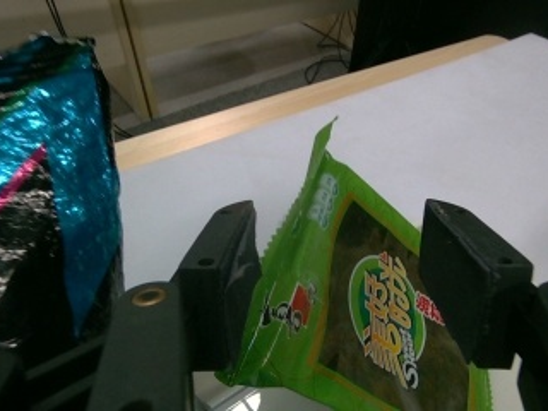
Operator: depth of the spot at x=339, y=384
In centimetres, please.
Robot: around 12.9 centimeters
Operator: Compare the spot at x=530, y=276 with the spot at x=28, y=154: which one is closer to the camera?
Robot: the spot at x=530, y=276
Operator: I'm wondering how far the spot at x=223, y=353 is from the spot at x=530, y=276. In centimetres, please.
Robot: around 6.1 centimeters
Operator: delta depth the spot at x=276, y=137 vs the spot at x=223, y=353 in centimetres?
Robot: around 26.3 centimeters
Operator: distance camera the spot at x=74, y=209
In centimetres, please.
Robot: around 9.7 centimeters
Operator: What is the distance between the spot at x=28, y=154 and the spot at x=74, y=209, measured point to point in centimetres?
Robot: around 1.7 centimeters
